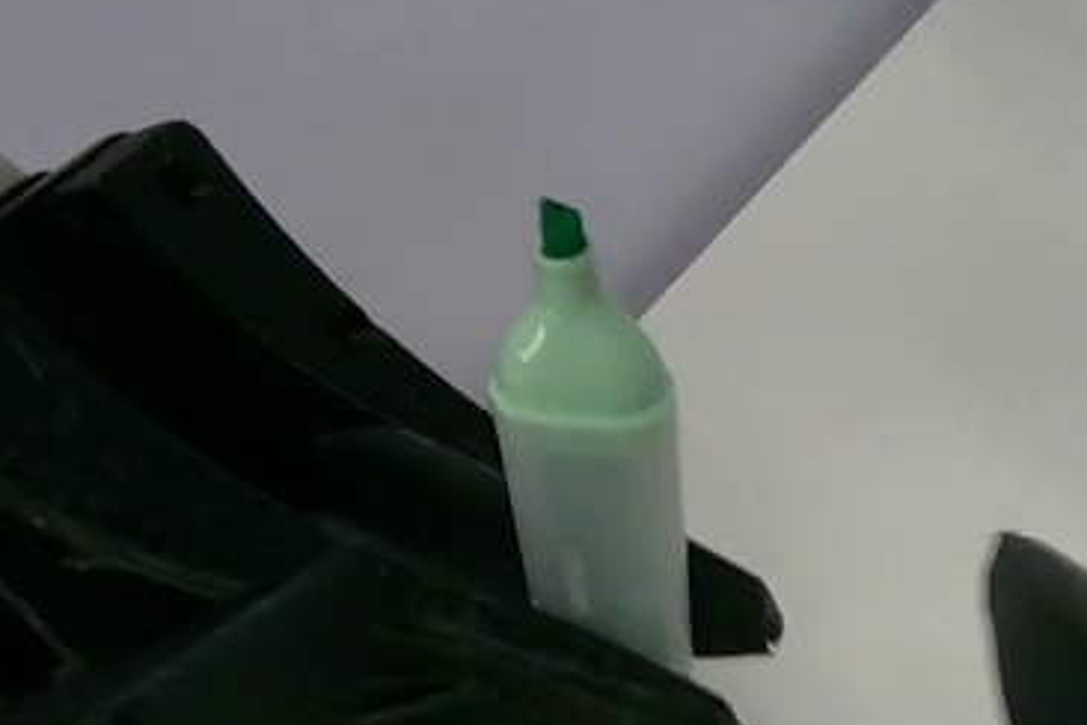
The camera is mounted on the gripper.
The photo places the green marker at a depth of 14.1 cm.
Width-wise, the green marker comes in at 2.2 cm.
